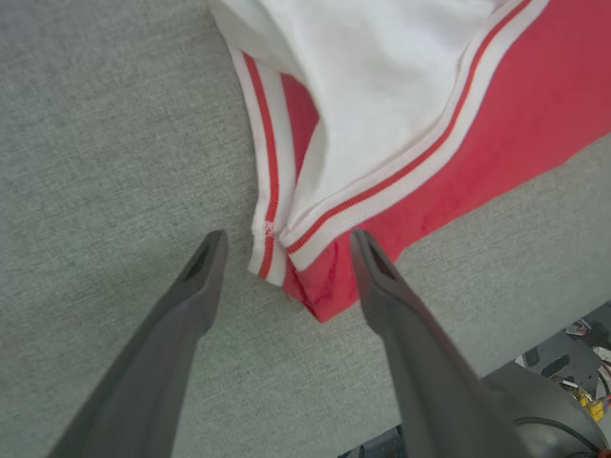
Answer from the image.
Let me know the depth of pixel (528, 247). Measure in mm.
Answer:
It's about 178 millimetres away.
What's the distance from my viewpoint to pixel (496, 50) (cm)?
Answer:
I'd say 12.8 centimetres.
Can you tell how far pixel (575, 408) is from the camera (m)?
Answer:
Pixel (575, 408) sits about 0.331 metres away.
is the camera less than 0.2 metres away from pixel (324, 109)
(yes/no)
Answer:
Yes
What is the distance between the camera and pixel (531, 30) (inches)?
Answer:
About 5.4 inches.
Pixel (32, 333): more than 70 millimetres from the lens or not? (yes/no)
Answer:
Yes
